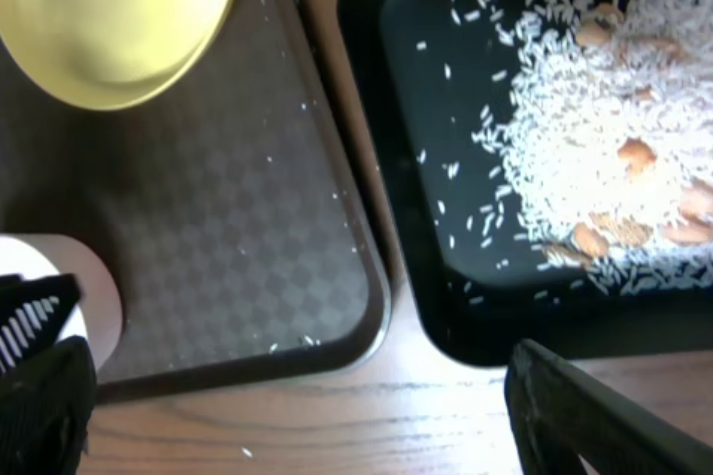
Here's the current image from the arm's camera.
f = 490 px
[request] vertical gripper-frame offset to the plate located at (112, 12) in m? Return JSON. Use signs: + is down.
[reply] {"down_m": -0.06}
[request] What forward distance along the tool axis separates the fingertips from the plate in m? Return JSON.
[reply] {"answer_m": 0.24}
[request] Would you say the rice is left or right of the gripper? Return JSON.
[reply] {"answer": "right"}
[request] Compute the lateral displacement of the plate from the center of the fingertips. Answer in m. Return JSON. Positive means right.
[reply] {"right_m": -0.11}
[request] In 3D, how far are the fingertips from the black tray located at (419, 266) in m? Return JSON.
[reply] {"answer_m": 0.15}
[request] Question for the scene: gripper goes 0.32 m ahead in its facing direction — is the rice still beyond it? Return JSON.
[reply] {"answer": false}
